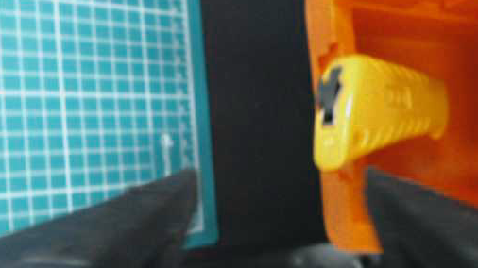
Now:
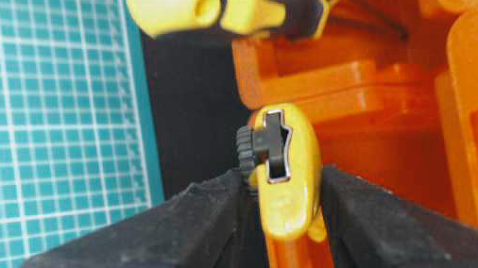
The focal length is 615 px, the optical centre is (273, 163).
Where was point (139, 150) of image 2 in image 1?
[187, 41]
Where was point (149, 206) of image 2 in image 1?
[194, 100]
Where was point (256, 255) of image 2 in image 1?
[299, 165]
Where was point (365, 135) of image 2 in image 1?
[430, 26]
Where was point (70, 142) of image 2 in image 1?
[117, 23]
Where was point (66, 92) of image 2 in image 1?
out of view
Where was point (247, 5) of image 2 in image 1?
out of view
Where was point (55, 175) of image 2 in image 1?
[100, 55]
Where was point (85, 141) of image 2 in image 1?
[133, 24]
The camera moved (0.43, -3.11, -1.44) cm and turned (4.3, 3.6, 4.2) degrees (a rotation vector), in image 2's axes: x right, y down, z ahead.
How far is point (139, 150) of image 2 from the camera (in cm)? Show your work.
Match in image 1: (187, 41)
Lens distortion: small
Without the rotation = (187, 41) rotated by (-4.3, -3.6, -4.2) degrees = (141, 95)
Shift in y = 95 - 150 = -55 px
Pixels from centre = 95 - 163 = -68 px
Depth = (focal length × move down - pixels from centre × move ahead) / shift = (615 × (-3.11) - (-68) × (-1.44)) / (-55) = (-1912.65 - 97.92) / (-55) = -2010.57 / (-55) = 36.6 cm
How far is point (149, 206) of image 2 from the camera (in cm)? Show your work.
Match in image 1: (194, 100)
Lens distortion: small
Without the rotation = (194, 100) rotated by (-4.3, -3.6, -4.2) degrees = (152, 153)
Shift in y = 153 - 206 = -53 px
Pixels from centre = 153 - 163 = -10 px
Depth = (focal length × move down - pixels from centre × move ahead) / shift = (615 × (-3.11) - (-10) × (-1.44)) / (-53) = (-1912.65 - 14.4) / (-53) = -1927.05 / (-53) = 36.4 cm
